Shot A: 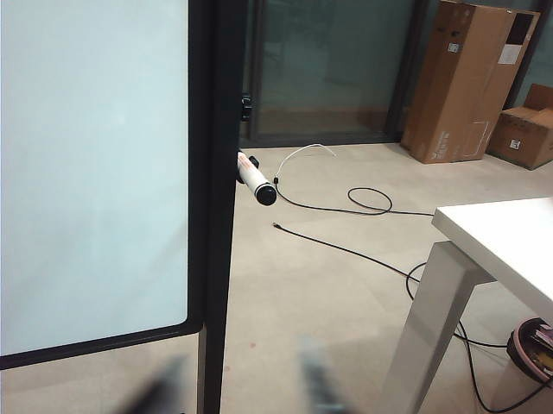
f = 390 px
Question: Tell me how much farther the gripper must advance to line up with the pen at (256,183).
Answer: roughly 7.5 inches

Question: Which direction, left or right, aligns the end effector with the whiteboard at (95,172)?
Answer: left

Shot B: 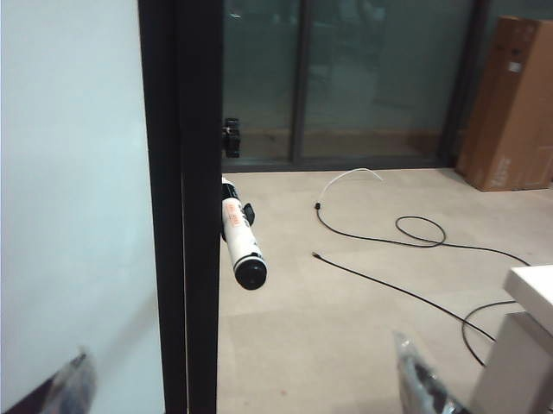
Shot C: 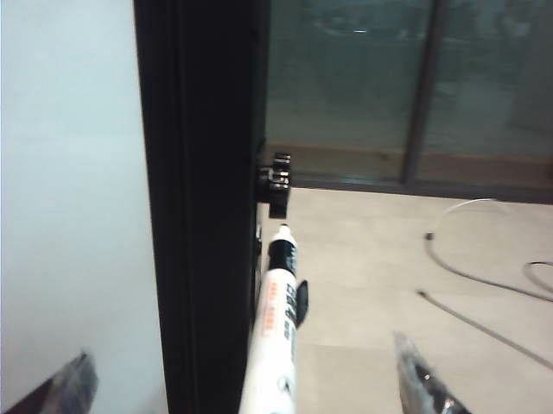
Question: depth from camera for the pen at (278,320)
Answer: roughly 5.4 inches

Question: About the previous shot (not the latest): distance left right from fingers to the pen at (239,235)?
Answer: left: 0.6 inches

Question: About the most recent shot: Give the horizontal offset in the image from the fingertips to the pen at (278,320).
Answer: right: 0.3 inches

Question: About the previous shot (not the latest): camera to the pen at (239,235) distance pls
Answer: roughly 8.1 inches

